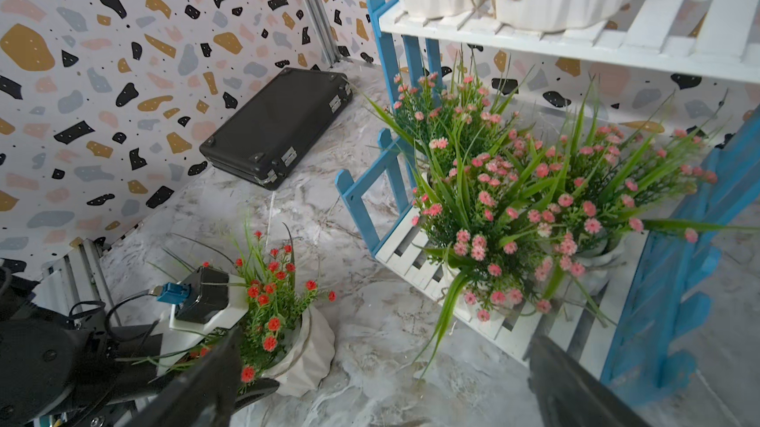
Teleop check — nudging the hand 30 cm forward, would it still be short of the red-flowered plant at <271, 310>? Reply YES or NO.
NO

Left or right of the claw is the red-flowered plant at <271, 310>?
Left

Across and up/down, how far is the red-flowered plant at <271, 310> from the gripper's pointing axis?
10.6 cm left, 12.8 cm down

